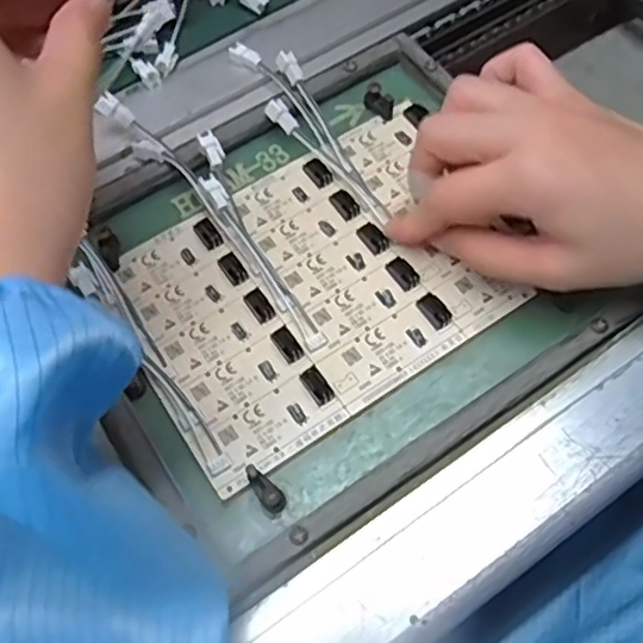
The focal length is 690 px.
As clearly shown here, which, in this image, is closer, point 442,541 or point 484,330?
point 442,541

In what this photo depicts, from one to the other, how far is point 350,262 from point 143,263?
3.97 inches

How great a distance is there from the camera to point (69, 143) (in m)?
0.21

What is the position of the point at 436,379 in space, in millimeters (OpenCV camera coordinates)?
(52, 26, 309)

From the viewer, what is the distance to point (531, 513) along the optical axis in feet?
0.89

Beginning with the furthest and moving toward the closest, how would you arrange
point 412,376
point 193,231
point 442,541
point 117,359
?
point 193,231
point 412,376
point 442,541
point 117,359

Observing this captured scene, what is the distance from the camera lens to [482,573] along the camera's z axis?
0.864ft

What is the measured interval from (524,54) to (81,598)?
27.6cm

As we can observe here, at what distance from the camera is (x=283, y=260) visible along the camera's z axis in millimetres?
335

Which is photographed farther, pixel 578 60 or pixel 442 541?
pixel 578 60

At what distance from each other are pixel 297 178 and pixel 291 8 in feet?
0.40

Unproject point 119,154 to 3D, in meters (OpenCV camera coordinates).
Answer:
(-0.105, -0.087, 0.359)

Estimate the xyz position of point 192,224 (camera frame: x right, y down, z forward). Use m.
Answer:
(-0.064, -0.048, 0.342)

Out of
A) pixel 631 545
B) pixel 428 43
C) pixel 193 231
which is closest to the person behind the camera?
pixel 193 231

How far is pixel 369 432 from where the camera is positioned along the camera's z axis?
0.977 ft

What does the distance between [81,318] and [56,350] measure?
16 millimetres

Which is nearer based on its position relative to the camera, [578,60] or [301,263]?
[301,263]

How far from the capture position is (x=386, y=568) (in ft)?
0.88

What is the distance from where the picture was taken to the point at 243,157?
1.186 feet

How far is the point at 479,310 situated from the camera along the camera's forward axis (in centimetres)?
32.2

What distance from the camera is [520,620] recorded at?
1.503ft

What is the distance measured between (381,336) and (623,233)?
110mm

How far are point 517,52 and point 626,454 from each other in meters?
0.18
